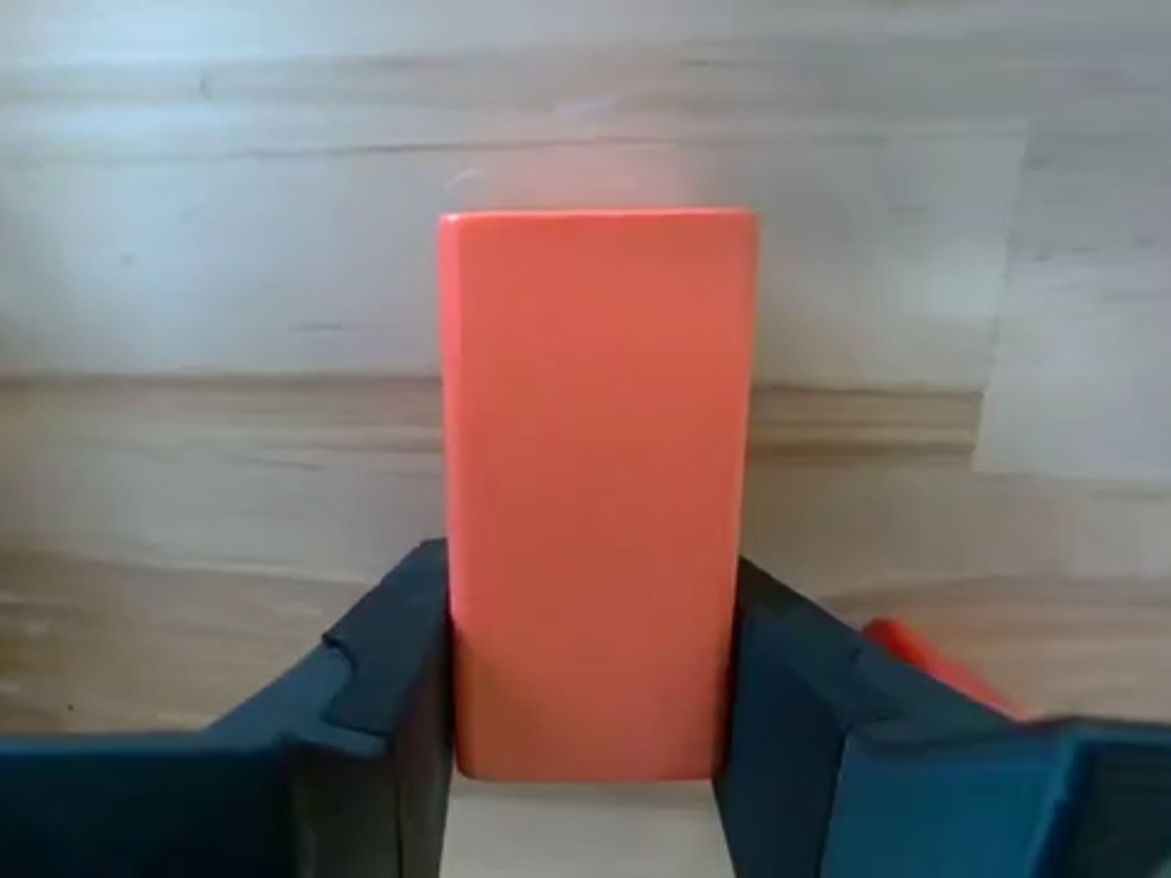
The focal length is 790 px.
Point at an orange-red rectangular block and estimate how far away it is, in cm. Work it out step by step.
Pixel: (598, 296)
Opposite edges: (597, 213), (597, 781)
Apparent size = 781 - 213 = 568 px
Actual size: about 5.7 cm
Distance = focal length * actual size / apparent size = 790 * 5.7 / 568 = 7.9 cm
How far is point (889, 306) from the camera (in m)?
0.091
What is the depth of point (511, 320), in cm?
7.3
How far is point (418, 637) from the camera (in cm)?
7.7
